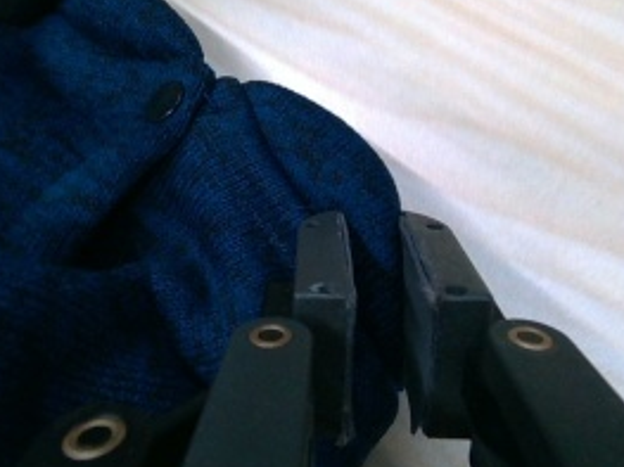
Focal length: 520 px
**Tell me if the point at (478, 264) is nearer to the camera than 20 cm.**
Yes.

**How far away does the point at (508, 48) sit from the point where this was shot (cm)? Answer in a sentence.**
The point at (508, 48) sits 15.9 cm from the camera.

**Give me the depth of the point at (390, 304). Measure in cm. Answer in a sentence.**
From the lens, the point at (390, 304) is about 9.2 cm away.

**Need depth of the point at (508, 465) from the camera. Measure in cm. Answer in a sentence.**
Relative to the camera, the point at (508, 465) sits at a depth of 6.2 cm.

